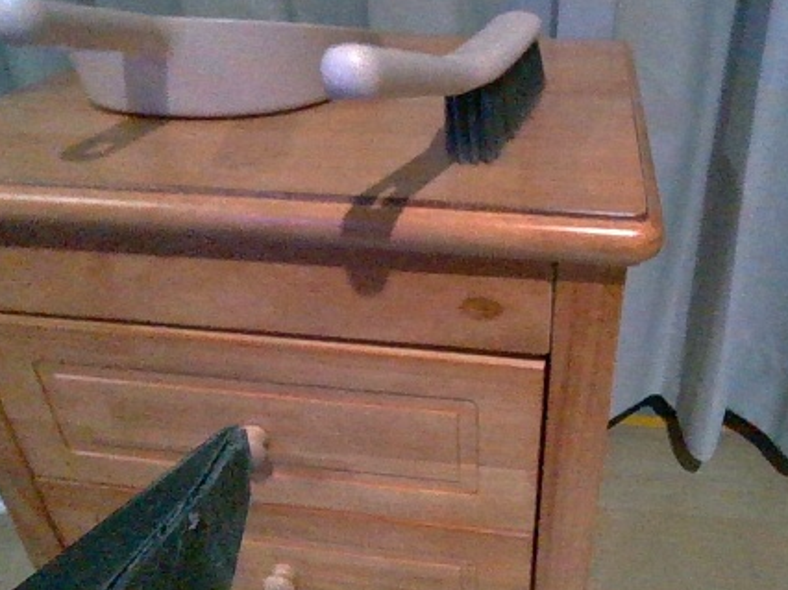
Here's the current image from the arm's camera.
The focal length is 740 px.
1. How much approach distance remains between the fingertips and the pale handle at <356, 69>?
19.2 centimetres
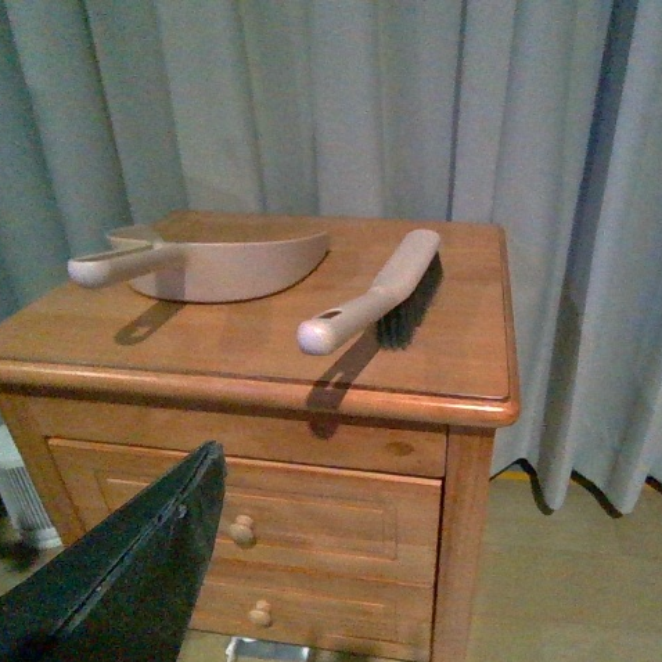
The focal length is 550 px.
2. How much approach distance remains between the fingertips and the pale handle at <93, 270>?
28.3 centimetres
